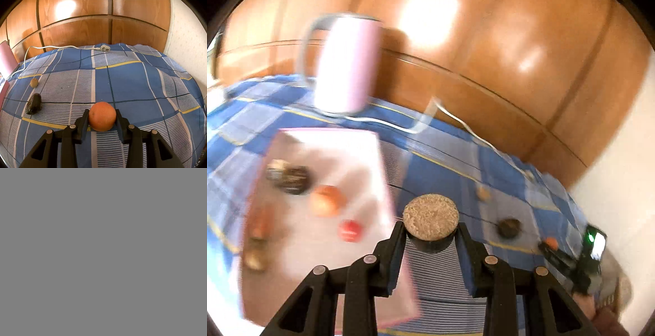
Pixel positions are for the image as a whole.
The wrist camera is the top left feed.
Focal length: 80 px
1. What is the distance between the camera and the dark wrinkled fruit at (34,104) in centimeters?
Roughly 10 cm
2. Say which is more distant from the camera: point (127,36) or the blue checked bedspread at (135,80).
Point (127,36)
3. At what distance from the camera does the wooden panels at (77,30) appear in centimeters?
Roughly 30 cm
4. Which is more close to camera, point (127,35) or the small tan round fruit at (34,83)?
The small tan round fruit at (34,83)
5. From where this photo was taken, how far away is point (93,116) in centimeters?
Roughly 9 cm
6. Estimate the true distance between the blue checked bedspread at (135,80) and point (127,35). Use centimeters.
Roughly 31 cm
7. camera to point (56,90) distance pls
Use centimeters.
Roughly 16 cm
